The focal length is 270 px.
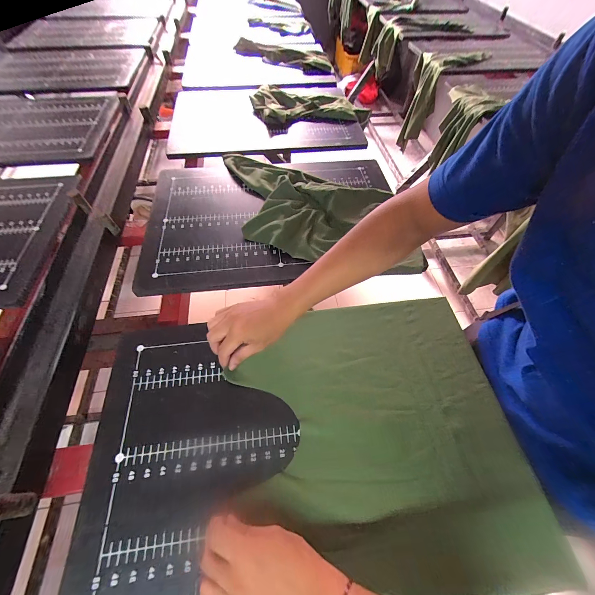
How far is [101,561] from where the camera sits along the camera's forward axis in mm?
316

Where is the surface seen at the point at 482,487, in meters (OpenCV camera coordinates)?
(0.247, 0.254, 0.364)

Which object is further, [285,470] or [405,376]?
[405,376]

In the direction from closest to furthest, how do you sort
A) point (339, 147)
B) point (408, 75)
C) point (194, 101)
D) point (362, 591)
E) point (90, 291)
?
point (362, 591) → point (90, 291) → point (339, 147) → point (194, 101) → point (408, 75)

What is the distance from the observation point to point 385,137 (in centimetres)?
211.9

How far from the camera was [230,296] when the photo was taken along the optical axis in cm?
55.4

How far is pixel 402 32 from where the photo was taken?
1308 millimetres

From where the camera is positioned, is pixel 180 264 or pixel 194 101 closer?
pixel 180 264

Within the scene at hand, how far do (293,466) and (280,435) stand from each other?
4.3cm

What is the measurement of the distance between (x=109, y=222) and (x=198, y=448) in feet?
1.53

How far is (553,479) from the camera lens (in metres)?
0.38

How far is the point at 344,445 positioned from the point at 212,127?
116.7cm

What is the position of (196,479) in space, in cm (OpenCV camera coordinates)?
(-13.3, 24.0, 36.0)

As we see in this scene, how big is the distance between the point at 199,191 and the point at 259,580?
2.312ft

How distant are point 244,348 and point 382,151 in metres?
2.08

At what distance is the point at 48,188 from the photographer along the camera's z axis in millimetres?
655

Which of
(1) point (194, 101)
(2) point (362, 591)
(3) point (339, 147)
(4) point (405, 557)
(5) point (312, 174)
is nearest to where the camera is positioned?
(2) point (362, 591)

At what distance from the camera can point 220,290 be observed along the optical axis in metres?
0.55

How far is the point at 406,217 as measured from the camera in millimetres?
374

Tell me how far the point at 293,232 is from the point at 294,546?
1.641ft

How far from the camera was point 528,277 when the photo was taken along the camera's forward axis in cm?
32.8

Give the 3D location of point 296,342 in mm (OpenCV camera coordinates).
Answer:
(-1, 78, 471)

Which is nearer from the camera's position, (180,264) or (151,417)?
(151,417)
